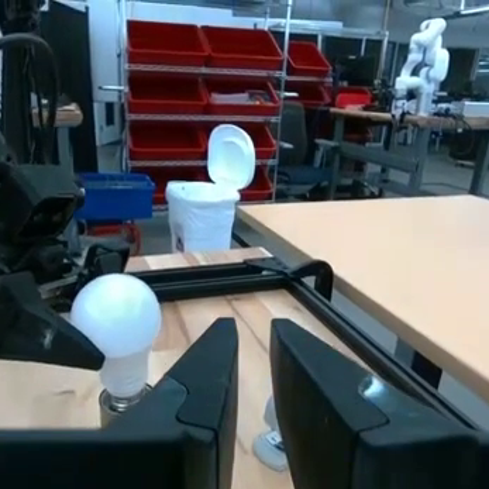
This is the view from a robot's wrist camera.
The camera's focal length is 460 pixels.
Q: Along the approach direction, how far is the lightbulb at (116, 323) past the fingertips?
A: 159 millimetres.
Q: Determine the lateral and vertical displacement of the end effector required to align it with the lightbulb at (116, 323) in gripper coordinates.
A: Left by 70 millimetres, down by 87 millimetres.
